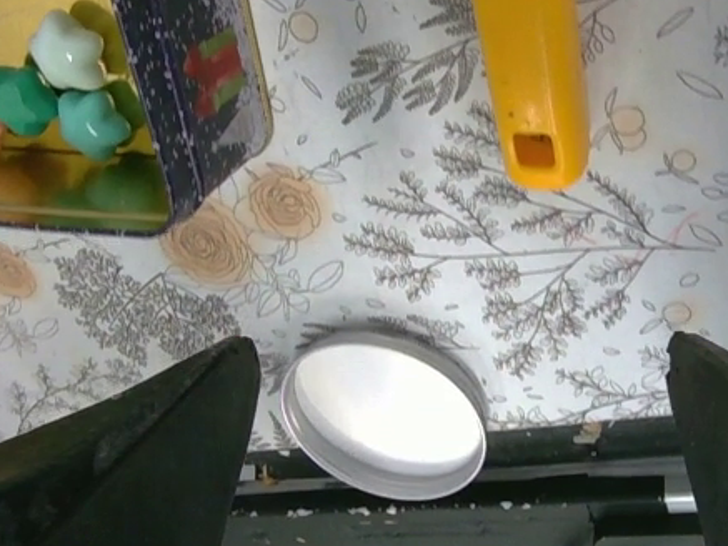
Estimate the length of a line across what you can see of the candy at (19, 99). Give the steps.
True size ≈ 2.2 cm
Edge pixels: (18, 67), (21, 136)
Size in pixels = √((21 − 18)² + (136 − 67)²) = 69 px
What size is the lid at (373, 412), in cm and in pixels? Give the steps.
True size ≈ 8.7 cm
Edge pixels: (281, 393), (485, 436)
Size in pixels = √((485 − 281)² + (436 − 393)²) = 208 px
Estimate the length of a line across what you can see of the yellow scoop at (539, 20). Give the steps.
True size ≈ 2.4 cm
Edge pixels: (476, 25), (579, 17)
Size in pixels = √((579 − 476)² + (25 − 17)²) = 103 px
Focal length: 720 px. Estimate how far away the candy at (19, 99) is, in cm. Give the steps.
Distance from the camera = focal length × true size ÷ size in pixels = 720 × 2.2 ÷ 69 = 23.0 cm
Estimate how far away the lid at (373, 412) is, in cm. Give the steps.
Distance from the camera = focal length × true size ÷ size in pixels = 720 × 8.7 ÷ 208 = 30.1 cm
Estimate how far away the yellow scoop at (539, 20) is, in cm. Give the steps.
Distance from the camera = focal length × true size ÷ size in pixels = 720 × 2.4 ÷ 103 = 16.8 cm
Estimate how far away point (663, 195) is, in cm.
21.7
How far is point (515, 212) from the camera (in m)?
0.23
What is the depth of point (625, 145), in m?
0.21
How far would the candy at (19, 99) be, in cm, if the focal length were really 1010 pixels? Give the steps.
Distance from the camera = focal length × true size ÷ size in pixels = 1010 × 2.2 ÷ 69 = 32.2 cm
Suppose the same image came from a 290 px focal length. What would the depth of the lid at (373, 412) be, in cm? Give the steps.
Distance from the camera = focal length × true size ÷ size in pixels = 290 × 8.7 ÷ 208 = 12.1 cm
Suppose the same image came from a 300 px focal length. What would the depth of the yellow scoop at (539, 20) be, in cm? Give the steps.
Distance from the camera = focal length × true size ÷ size in pixels = 300 × 2.4 ÷ 103 = 7.0 cm
